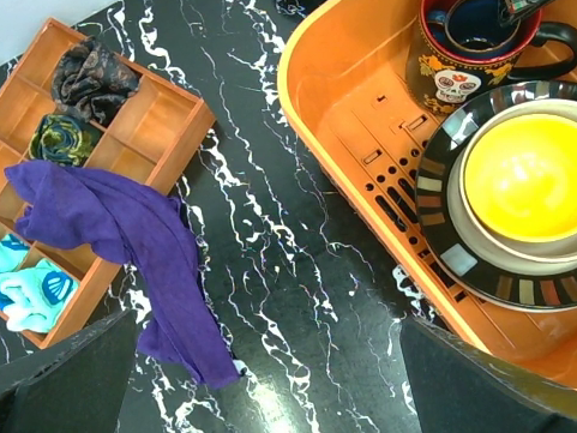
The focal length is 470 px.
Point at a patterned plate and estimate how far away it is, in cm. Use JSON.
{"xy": [551, 292], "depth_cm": 42.2}
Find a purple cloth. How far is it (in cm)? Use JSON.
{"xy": [130, 223], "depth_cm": 53.2}
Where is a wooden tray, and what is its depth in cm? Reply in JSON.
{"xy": [148, 145], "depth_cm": 60.2}
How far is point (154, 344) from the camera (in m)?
0.548
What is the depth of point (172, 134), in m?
0.597
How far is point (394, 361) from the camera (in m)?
0.512
